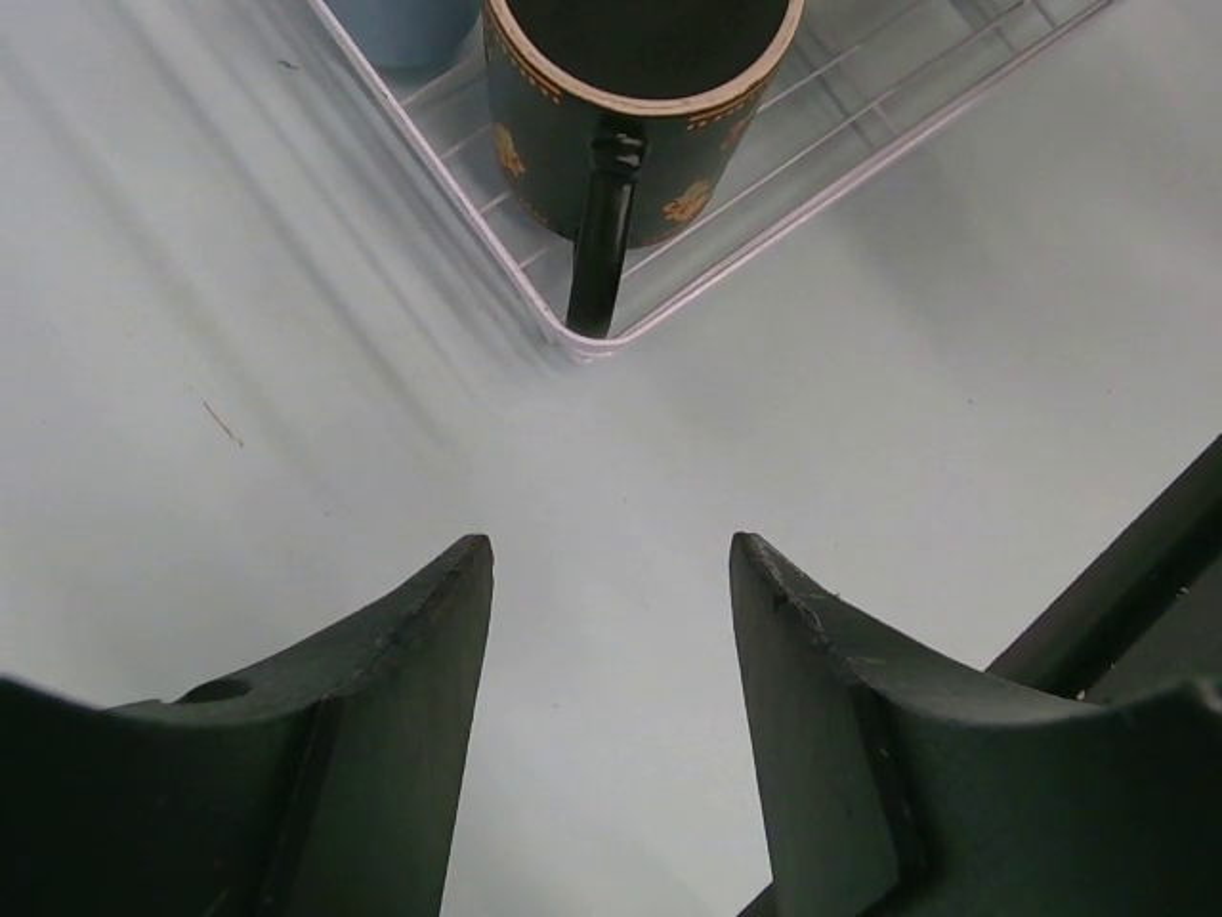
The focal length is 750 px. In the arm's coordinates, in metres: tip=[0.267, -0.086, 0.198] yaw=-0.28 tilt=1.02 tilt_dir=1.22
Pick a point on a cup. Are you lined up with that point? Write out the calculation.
Cup: pixel (396, 33)
Spot straight below the gripper: (568, 558)
Offset right in the picture: about -0.074 m
Offset up in the picture: about 0.219 m
Picture right, in the arm's axes = (cos(yaw), sin(yaw)) = (cos(-0.28), sin(-0.28)) = (0.961, -0.276)
Picture up, in the arm's axes = (-sin(yaw), cos(yaw)) = (0.276, 0.961)
Move = offset right * picture right + offset up * picture up = -0.074 * (0.961, -0.276) + 0.219 * (0.276, 0.961) = (-0.011, 0.231) m
Target = tip + move = (0.267, -0.086) + (-0.011, 0.231) = (0.256, 0.145) m
Length of the move = sqrt((-0.011)^2 + 0.231^2) = 0.231 m
Lined up (within 0.02 m)? 0.231 >= 0.02, so no
